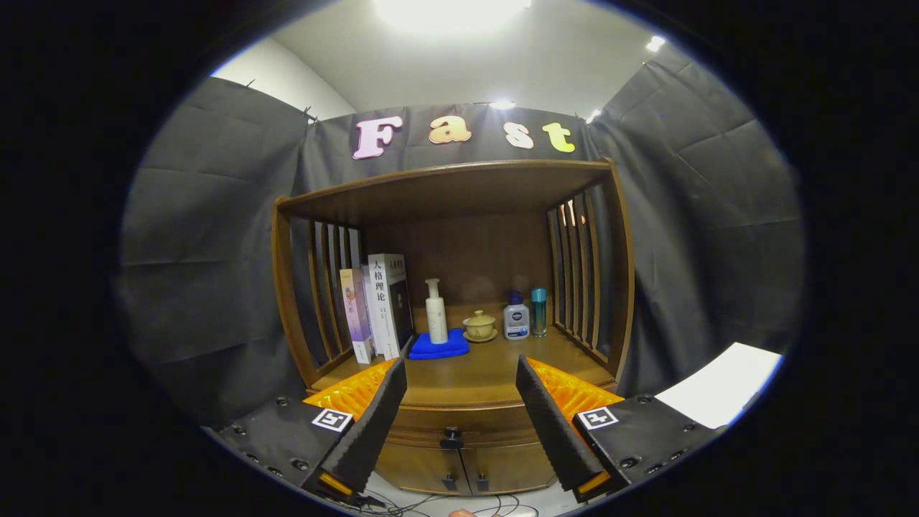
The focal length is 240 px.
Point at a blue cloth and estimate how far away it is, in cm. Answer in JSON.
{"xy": [426, 350], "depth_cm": 47.8}
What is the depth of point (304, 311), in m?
0.788
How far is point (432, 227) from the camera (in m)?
0.642
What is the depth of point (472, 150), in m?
1.100
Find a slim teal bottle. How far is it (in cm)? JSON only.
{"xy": [537, 296], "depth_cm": 54.2}
